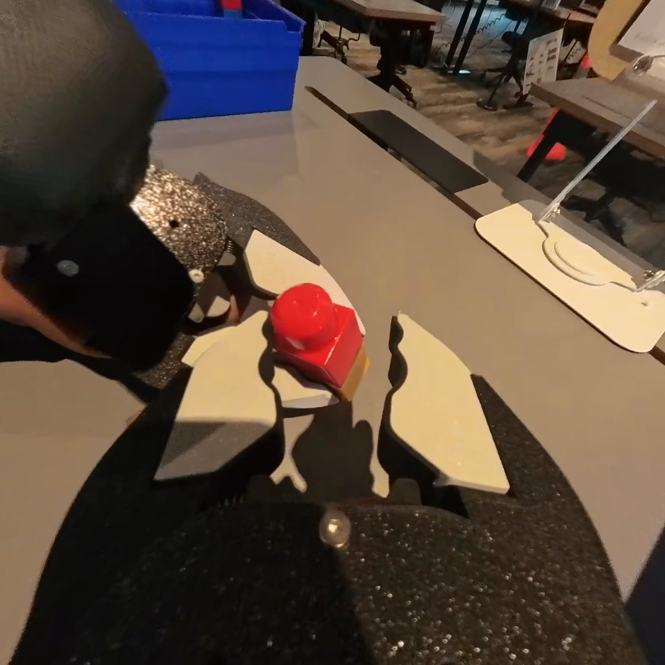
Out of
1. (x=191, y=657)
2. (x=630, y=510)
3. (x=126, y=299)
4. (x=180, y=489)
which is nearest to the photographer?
(x=191, y=657)

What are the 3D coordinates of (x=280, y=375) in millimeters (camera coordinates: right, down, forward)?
(-28, 23, 149)

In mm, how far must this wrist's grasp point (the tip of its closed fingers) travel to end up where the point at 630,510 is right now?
255

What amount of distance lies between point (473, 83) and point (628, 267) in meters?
4.764

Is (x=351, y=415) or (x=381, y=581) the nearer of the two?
(x=381, y=581)

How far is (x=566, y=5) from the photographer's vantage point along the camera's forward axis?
3138 mm

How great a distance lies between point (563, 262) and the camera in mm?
334

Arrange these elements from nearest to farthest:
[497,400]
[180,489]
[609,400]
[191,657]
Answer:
[191,657] → [180,489] → [497,400] → [609,400]

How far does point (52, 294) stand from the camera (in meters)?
0.102

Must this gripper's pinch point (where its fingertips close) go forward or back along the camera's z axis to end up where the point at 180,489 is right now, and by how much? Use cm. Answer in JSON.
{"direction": "back", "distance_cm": 8.5}

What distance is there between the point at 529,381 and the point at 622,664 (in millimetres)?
243

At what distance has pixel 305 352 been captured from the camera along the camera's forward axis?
0.125 m

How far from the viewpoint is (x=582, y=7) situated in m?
3.242

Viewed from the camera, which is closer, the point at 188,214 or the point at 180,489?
the point at 180,489

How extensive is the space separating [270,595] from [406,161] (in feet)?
1.687

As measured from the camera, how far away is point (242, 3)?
0.455 meters

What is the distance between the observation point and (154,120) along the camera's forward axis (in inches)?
2.19

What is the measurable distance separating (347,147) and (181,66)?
22.9 centimetres

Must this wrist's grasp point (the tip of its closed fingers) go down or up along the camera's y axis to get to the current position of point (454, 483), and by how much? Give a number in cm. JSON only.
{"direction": "down", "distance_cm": 4.3}

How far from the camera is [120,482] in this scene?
2.30 inches

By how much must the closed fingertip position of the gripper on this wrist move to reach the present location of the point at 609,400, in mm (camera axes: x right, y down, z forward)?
(244, 70, 102)

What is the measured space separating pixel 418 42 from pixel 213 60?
115.81 inches

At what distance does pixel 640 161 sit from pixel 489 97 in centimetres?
261.8

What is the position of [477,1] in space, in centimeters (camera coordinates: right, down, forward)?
(230.1, -524.5, 441.8)

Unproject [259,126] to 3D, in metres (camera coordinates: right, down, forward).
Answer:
(-0.108, -0.306, 0.415)

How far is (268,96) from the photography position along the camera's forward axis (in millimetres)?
425
